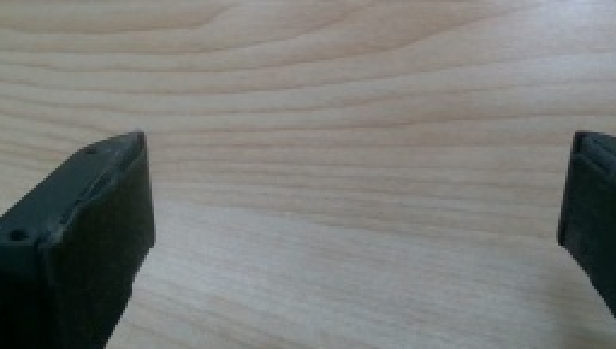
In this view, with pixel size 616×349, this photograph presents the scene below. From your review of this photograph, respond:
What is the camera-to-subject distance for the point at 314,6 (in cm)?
18.6

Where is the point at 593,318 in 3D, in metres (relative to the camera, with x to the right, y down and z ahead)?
(0.058, 0.029, 0.107)

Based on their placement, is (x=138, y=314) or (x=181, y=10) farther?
(x=181, y=10)

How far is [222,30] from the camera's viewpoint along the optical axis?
0.191 m

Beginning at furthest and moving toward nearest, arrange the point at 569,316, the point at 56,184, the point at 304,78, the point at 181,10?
the point at 181,10 → the point at 304,78 → the point at 569,316 → the point at 56,184

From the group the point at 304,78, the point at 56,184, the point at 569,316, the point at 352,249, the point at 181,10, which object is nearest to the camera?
the point at 56,184

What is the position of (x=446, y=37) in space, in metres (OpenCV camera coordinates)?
(0.043, -0.043, 0.160)

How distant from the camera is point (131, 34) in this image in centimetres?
20.4

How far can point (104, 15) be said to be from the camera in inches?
8.56

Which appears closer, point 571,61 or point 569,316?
point 569,316

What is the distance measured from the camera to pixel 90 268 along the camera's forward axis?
0.242 ft

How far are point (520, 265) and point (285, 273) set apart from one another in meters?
0.054

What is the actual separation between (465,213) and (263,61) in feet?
0.284

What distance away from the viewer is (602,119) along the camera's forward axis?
0.429 feet

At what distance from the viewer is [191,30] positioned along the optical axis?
7.72 inches

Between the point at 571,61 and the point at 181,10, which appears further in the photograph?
the point at 181,10

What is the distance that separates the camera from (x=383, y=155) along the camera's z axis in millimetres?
142

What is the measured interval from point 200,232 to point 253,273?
0.021 metres

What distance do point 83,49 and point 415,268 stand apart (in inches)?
6.30

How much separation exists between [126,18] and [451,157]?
149mm

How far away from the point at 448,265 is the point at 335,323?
0.094 ft

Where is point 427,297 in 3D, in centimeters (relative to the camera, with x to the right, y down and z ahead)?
(2.6, 2.7, 11.8)

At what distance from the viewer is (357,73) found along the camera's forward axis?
16.1cm
